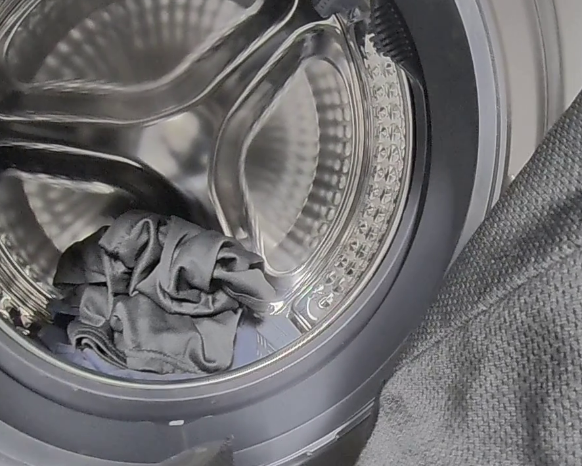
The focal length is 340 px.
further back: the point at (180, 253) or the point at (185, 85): The point at (185, 85).
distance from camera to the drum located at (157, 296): 27.3 cm.
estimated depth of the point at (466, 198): 18.6 cm.
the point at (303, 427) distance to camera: 19.1 cm.
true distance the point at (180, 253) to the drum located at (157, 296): 3.9 cm.
